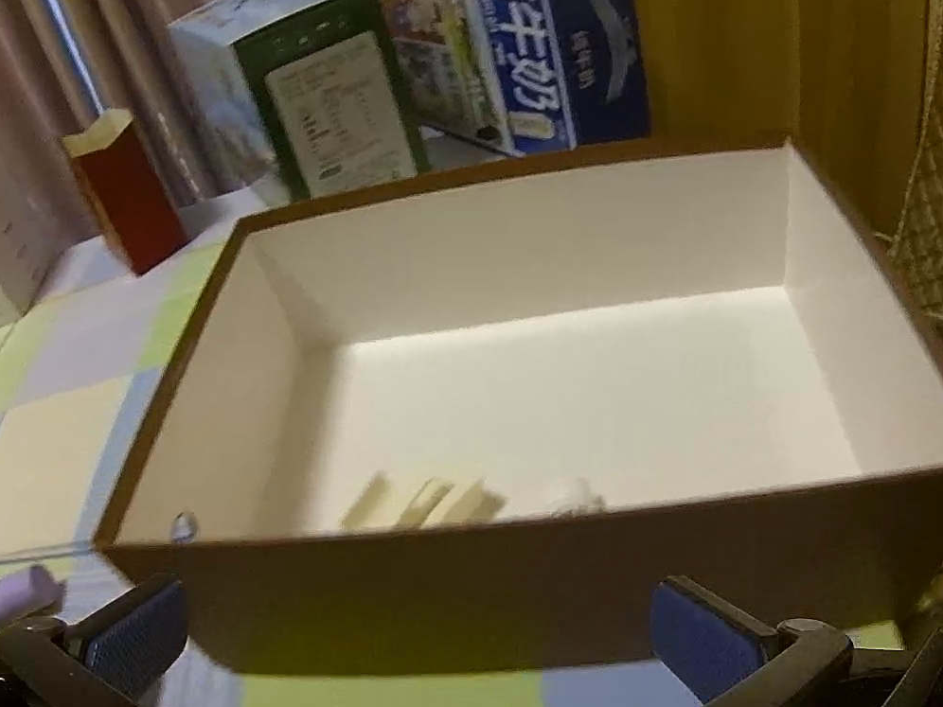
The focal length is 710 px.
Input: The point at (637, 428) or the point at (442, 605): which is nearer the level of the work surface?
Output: the point at (637, 428)
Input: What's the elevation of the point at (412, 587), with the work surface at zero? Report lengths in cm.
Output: 8.7 centimeters
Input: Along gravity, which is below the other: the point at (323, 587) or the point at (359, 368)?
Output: the point at (359, 368)
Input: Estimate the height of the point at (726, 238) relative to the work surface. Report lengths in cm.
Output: 5.1 centimeters
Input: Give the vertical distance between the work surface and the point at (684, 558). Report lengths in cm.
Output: 9.2 centimeters
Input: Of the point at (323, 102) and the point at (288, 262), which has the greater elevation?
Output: the point at (323, 102)
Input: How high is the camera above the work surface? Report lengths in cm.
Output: 30.7 centimeters
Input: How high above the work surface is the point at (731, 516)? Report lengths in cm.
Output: 11.4 centimeters
